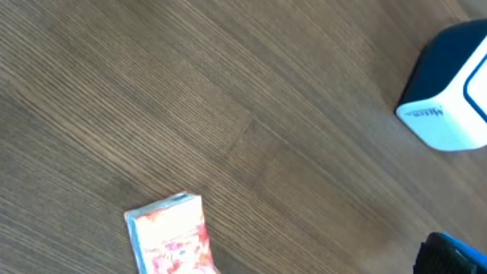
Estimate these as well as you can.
For alignment with the white barcode scanner, would you move the gripper left or right?
right
how far ahead along the gripper direction is the white barcode scanner
29.7 centimetres
